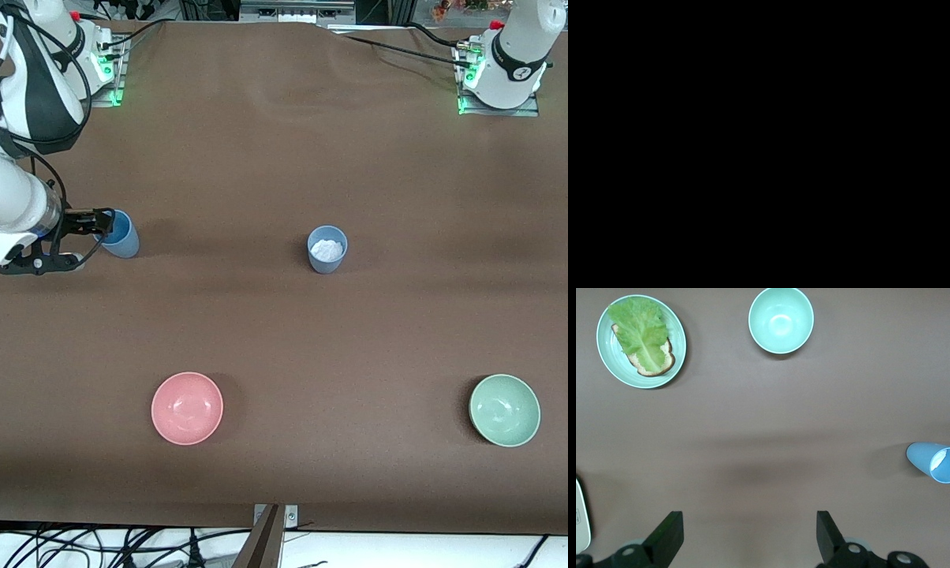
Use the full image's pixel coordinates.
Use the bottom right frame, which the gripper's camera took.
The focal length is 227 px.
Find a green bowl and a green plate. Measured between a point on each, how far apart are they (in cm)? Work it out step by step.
Green bowl: at (781, 319), depth: about 50.3 cm
Green plate: at (677, 358), depth: about 52.0 cm
Offset in the image plane: about 25.2 cm
Depth offset = 52.0 - 50.3 = 1.7 cm
Straight-line distance = sqrt(offset in the image plane^2 + depth offset^2) = sqrt(25.2^2 + 1.7^2) = 25.3 cm
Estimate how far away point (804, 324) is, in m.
0.487
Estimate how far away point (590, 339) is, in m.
0.523
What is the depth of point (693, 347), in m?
0.524
